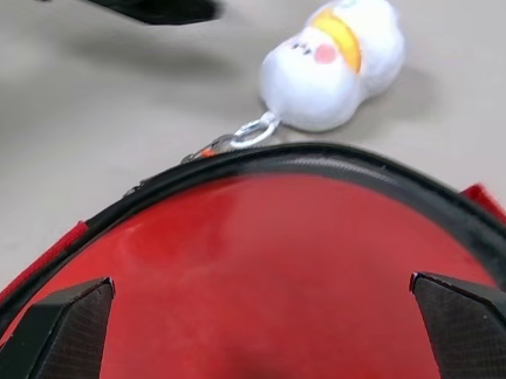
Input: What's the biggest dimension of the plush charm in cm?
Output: 7.4 cm
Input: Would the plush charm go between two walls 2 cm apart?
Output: No
